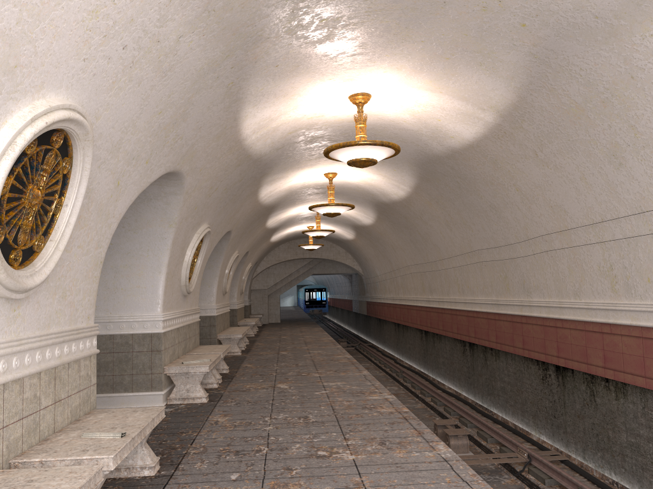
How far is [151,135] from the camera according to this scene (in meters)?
4.94

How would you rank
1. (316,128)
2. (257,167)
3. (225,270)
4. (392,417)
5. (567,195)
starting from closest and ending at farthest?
(392,417) → (567,195) → (316,128) → (257,167) → (225,270)

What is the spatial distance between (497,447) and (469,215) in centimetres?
404

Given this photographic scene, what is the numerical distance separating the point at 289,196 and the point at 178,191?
7.11m

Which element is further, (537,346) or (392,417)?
(537,346)

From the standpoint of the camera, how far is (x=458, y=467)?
4592mm

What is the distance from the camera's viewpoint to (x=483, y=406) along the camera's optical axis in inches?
450

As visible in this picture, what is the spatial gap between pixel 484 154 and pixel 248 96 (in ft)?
12.2

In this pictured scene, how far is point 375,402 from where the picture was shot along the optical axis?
24.1 feet

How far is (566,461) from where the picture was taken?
7.72 meters

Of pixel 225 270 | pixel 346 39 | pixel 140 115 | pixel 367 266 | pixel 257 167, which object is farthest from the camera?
pixel 367 266

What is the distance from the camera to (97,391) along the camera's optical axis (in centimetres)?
751

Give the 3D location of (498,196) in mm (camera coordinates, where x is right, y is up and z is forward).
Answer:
(2694, 752, 8834)

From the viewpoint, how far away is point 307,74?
6.32 meters

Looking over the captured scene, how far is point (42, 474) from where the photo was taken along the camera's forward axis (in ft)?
10.1

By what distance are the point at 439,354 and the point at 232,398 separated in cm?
817

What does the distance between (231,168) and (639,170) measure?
5241 millimetres

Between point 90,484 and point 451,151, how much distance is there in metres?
7.10

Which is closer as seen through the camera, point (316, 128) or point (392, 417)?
point (392, 417)

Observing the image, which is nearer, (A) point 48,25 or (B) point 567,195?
(A) point 48,25

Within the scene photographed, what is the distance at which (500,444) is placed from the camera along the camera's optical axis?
8.89 meters

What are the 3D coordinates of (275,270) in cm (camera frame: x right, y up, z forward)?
(-247, -124, 2720)

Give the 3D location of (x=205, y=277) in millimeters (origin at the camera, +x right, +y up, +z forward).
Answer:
(-2908, -790, 13608)
